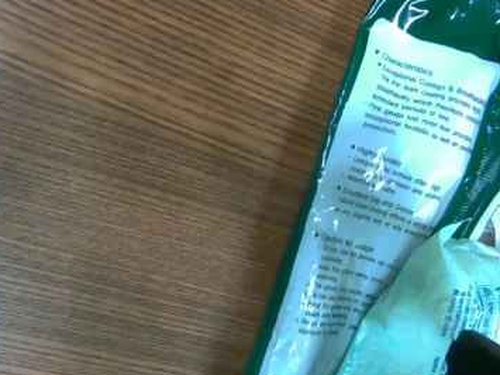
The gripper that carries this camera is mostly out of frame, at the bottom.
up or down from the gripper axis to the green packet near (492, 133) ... Up
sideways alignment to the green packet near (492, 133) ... Right by 4.1 in
